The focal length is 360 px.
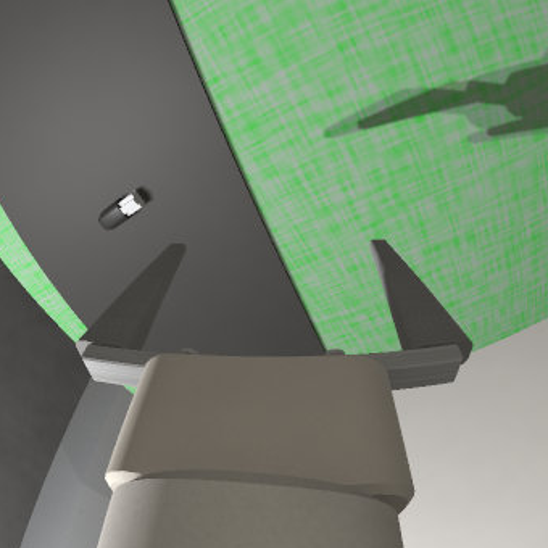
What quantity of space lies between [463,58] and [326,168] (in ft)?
0.36

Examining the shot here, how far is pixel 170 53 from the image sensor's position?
6.99 inches

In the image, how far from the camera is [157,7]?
6.29 inches

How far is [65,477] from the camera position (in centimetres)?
135.5

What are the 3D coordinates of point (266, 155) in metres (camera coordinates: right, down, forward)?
(-0.005, -0.073, 0.216)

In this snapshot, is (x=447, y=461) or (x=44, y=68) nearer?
(x=44, y=68)

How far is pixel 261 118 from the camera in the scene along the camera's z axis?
201mm

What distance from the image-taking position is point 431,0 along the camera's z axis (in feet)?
0.47

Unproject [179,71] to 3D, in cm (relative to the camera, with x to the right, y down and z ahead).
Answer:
(-5.8, -11.6, 18.4)

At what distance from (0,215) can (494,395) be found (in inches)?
26.45

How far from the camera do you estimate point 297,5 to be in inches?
6.18

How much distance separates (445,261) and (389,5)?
0.612 feet

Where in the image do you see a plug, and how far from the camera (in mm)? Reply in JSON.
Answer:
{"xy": [120, 211], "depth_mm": 237}

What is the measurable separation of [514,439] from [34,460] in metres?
0.78

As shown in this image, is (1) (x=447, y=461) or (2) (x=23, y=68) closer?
(2) (x=23, y=68)

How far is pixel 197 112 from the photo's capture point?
19.9 cm

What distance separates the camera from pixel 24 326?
23.41 inches
